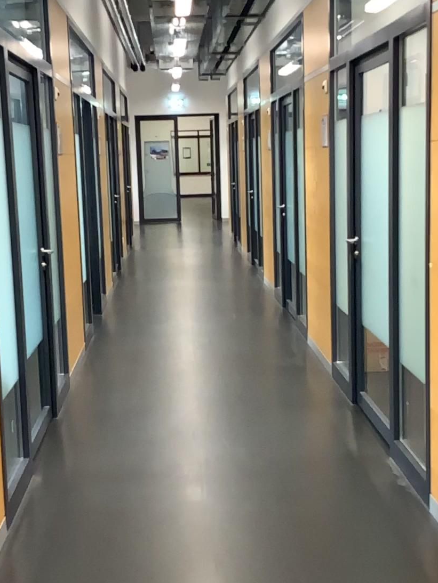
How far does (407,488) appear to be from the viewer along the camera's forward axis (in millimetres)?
3873

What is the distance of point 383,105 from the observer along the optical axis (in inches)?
181

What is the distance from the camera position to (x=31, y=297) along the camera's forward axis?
4.29 meters

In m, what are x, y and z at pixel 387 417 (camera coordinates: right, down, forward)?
(0.93, 0.69, 4.70)

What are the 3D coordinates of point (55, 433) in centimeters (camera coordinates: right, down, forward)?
(-92, 80, 484)

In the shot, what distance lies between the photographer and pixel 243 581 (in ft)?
10.2

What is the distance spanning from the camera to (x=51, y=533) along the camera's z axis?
354 centimetres

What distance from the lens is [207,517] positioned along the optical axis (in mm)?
3670

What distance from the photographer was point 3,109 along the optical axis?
383 centimetres

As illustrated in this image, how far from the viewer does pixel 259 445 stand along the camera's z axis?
4524mm

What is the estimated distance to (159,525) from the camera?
11.8 feet
